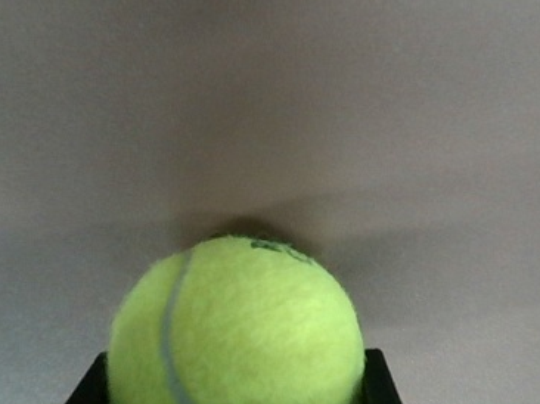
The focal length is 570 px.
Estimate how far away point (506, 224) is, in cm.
15.6
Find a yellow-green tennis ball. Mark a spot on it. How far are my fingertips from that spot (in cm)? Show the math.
Where the fingertips would meet: at (240, 373), depth ≈ 16.4 cm
Yellow-green tennis ball: at (236, 348), depth ≈ 12.1 cm
Ahead = object depth - fingertip depth = 12.1 - 16.4 = -4.3 cm
Right of the fingertips ≈ 0.2 cm
Down from the fingertips ≈ -2.1 cm
Distance = sqrt(ahead^2 + right^2 + down^2) = sqrt((-4.3)^2 + 0.2^2 + (-2.1)^2) = 4.8 cm
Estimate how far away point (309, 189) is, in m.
0.149
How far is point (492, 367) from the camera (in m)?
0.185
